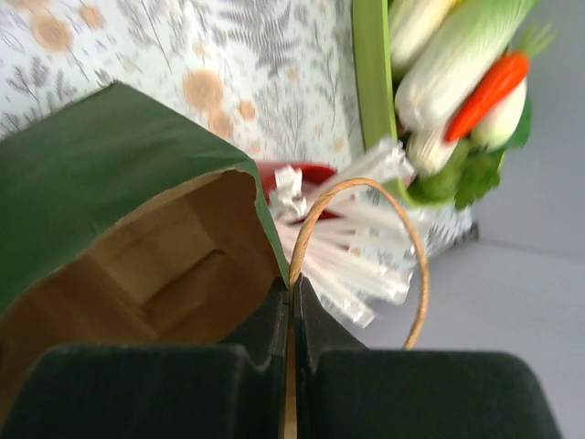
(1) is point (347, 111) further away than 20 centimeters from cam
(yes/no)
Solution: Yes.
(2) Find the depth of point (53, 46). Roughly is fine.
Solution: Approximately 31 centimeters.
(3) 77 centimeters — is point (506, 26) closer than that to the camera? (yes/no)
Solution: Yes.
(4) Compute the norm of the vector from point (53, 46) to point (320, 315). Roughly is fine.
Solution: Approximately 36 centimeters.
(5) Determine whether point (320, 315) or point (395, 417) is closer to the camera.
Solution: Point (395, 417).
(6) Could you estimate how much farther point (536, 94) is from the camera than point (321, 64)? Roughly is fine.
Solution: Approximately 10 centimeters.
